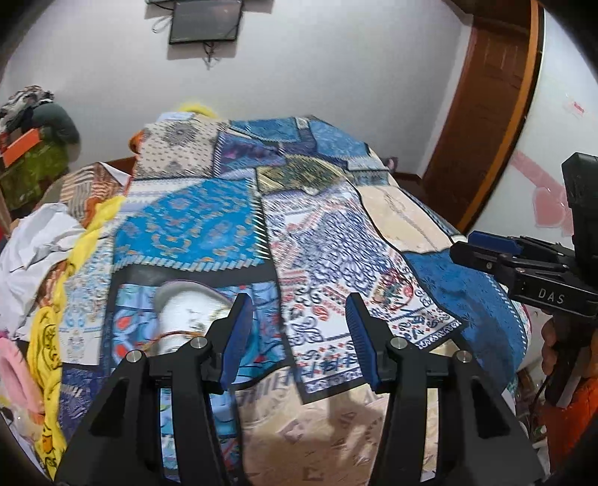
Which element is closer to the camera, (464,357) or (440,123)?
(464,357)

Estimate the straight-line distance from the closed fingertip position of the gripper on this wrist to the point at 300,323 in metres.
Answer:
0.07

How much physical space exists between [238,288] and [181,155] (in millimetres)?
437

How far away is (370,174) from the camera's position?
641 mm

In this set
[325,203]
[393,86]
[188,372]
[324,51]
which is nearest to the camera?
[188,372]

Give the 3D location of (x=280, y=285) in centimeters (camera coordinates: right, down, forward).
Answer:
(-2.2, 4.9, 25.3)

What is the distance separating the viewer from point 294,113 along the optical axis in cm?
138.1

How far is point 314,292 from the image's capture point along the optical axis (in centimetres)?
21.5

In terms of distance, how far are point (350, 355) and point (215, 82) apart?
1.48 meters

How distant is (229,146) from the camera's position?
0.60m

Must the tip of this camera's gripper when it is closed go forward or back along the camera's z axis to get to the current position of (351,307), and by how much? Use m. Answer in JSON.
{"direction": "back", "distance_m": 0.021}

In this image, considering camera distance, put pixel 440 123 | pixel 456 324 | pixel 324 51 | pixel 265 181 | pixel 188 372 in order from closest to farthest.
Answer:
pixel 188 372 < pixel 456 324 < pixel 265 181 < pixel 324 51 < pixel 440 123

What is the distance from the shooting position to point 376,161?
0.71 metres

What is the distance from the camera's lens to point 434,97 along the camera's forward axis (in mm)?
1509

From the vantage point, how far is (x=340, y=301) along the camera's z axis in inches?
8.43

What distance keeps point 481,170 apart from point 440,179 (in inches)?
20.12

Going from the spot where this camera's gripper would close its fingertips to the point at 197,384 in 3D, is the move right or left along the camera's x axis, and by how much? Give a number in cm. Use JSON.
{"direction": "left", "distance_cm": 3.1}

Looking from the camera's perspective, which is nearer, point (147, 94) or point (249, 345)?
point (249, 345)

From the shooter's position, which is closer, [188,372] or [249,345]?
[188,372]

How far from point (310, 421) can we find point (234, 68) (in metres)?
1.52

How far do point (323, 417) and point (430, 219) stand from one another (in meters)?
0.40

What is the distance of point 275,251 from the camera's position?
0.989 feet

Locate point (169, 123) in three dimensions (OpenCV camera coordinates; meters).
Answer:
(-0.369, -0.332, 0.511)

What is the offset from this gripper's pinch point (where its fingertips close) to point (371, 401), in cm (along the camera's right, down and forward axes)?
(5.2, 8.1, 0.0)

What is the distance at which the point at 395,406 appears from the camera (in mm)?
48

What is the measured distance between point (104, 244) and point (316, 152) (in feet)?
2.07

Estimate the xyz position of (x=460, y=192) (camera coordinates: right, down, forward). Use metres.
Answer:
(1.365, -0.414, 1.573)
